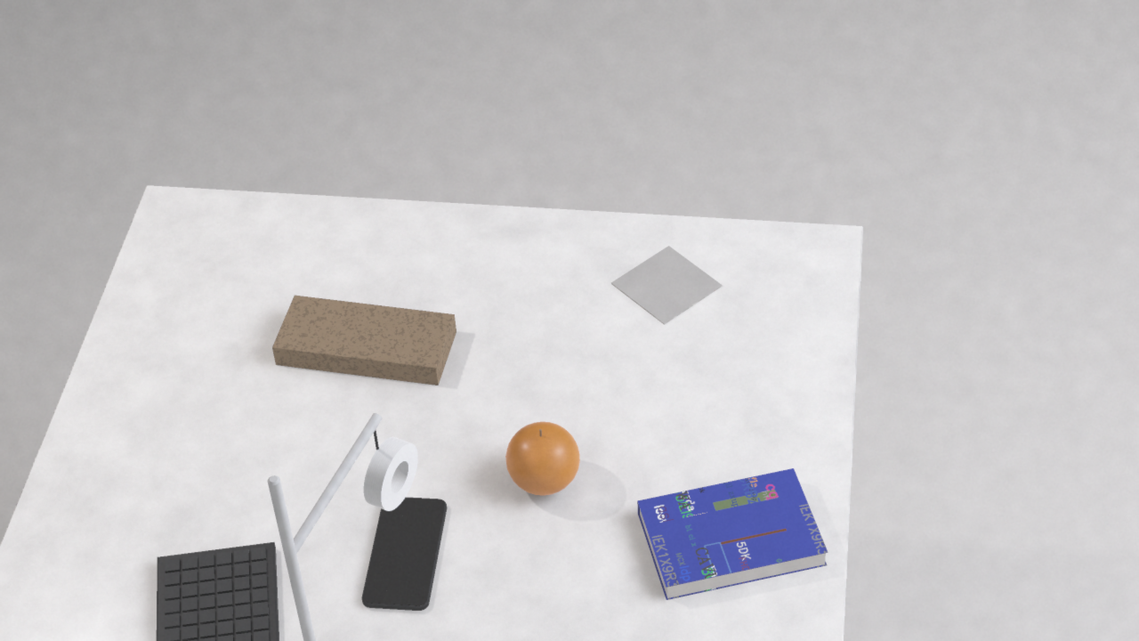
**Work out how far the tile near (666, 285) is from the camera's viewpoint. Say it as you would aloud.**
Two hundred fifty-seven centimetres.

**Need depth of the box near (365, 340) from the camera. Say it as you would aloud.**
Two hundred forty-nine centimetres.

**is the phone near (405, 555) behind the spot at (270, 45) depth-wise**
No.

**Please identify which of the spot at (1015, 557) and the spot at (125, 561) is nearest the camera.**
The spot at (125, 561).

**The spot at (439, 361) or the spot at (423, 87): which one is farther away from the camera?**
The spot at (423, 87).

**At what distance from the camera does the spot at (44, 449) appear? Say it as you would aloud.**
Two hundred forty-three centimetres.

**Need depth of the spot at (199, 333) from the camera. Say it as you would aloud.**
Two hundred fifty-five centimetres.

**What is the distance between the box near (365, 340) and the spot at (44, 449), measured point to point? Say it as you would aloud.**
Forty centimetres.

